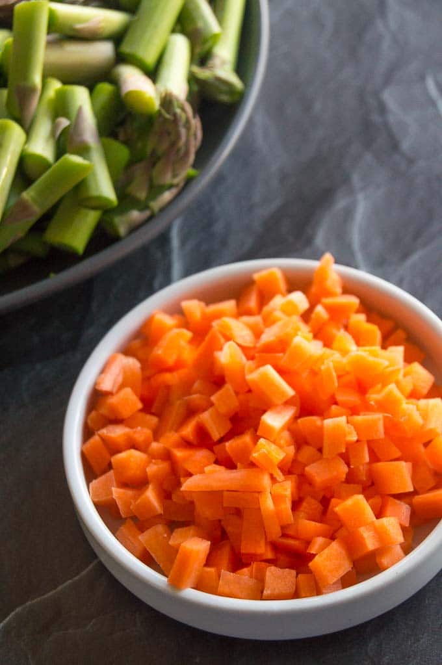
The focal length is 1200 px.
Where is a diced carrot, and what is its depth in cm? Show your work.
Position in the image: (230, 481)
Endpoints: (183, 483), (270, 480)
Span in pixels = √((270 − 183)² + (483 − 480)²) = 87 px
True span ≈ 2.2 cm
Distance from the camera = focal length × true span / span in pixels = 1200 × 2.2 / 87 = 30.3 cm
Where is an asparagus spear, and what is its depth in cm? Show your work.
Position in the image: (86, 146)
Endpoints: (69, 85), (102, 208)
Span in pixels = √((102 − 69)² + (208 − 85)²) = 127 px
True span ≈ 3.8 cm
Distance from the camera = focal length × true span / span in pixels = 1200 × 3.8 / 127 = 35.9 cm
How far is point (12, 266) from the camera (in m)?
0.37
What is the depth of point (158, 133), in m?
0.37
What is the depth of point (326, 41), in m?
0.47
